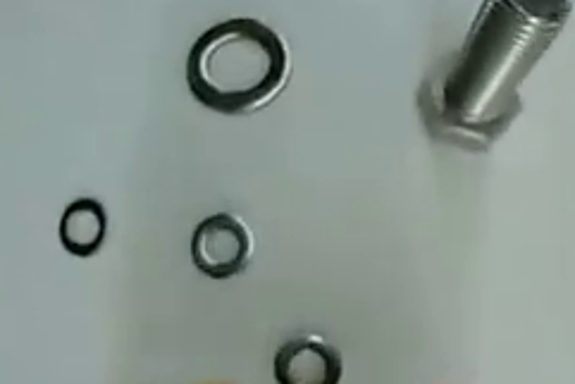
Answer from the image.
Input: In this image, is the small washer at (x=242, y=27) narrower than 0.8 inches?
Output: No.
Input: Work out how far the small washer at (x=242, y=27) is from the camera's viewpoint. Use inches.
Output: Approximately 6.6 inches.
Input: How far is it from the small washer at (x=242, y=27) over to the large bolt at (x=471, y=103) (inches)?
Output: roughly 3.2 inches
